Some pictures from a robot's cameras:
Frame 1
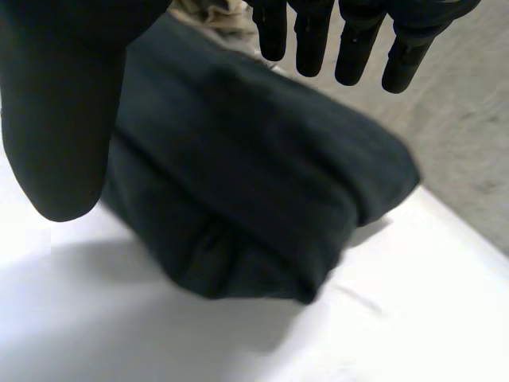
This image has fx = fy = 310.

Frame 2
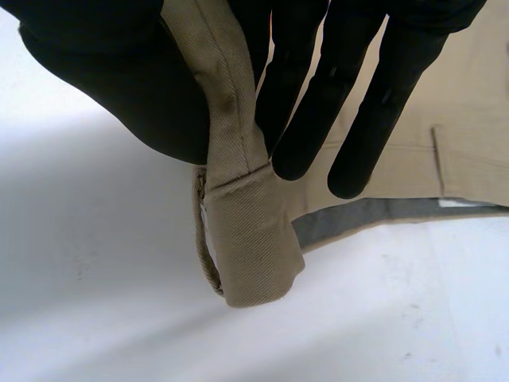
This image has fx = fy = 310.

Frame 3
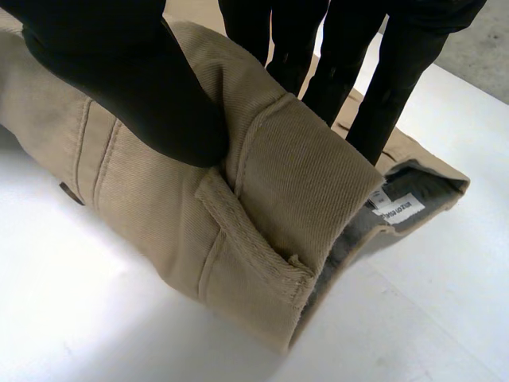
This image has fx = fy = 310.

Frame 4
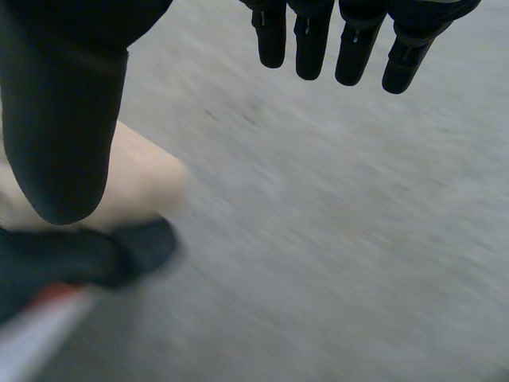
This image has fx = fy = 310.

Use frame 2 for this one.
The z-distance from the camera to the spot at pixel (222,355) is 6.8 in.
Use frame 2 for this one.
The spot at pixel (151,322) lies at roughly 6.4 in from the camera.
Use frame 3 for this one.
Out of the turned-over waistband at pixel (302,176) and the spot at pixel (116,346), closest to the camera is the turned-over waistband at pixel (302,176).
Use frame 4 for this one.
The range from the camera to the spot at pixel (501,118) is 25.5 in.
